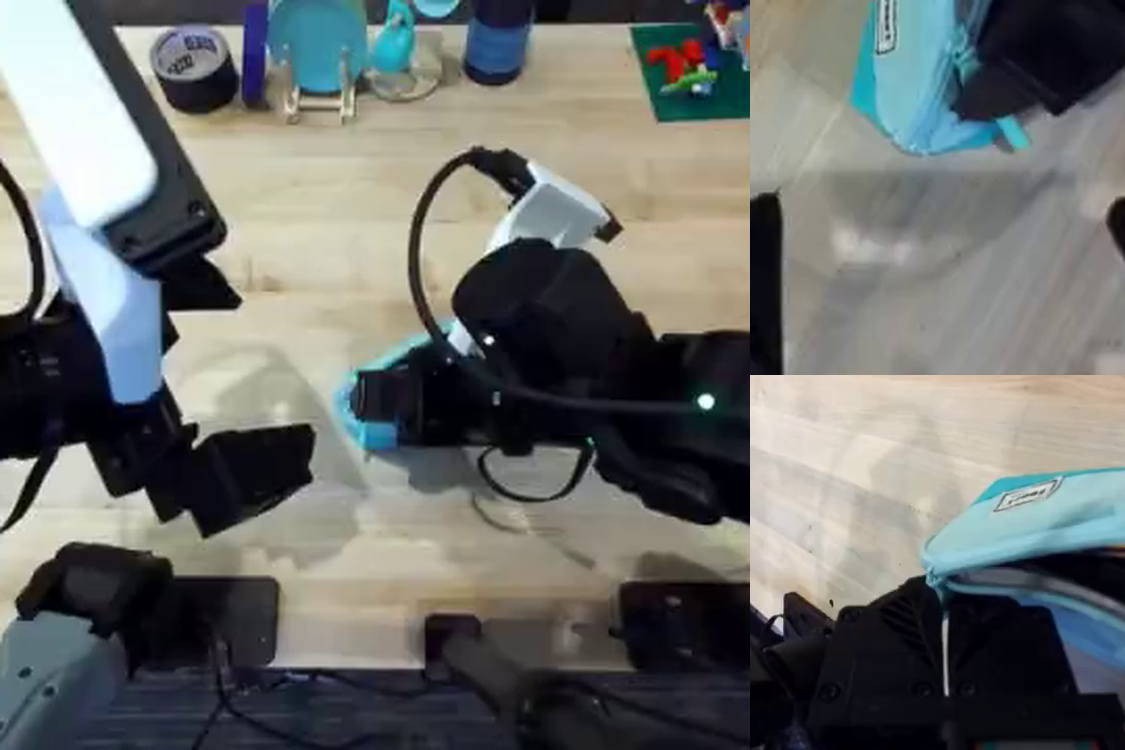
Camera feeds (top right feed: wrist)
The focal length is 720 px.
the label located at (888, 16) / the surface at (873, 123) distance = 6.0 cm
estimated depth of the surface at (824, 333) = 37.7 cm
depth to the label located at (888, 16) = 34.8 cm
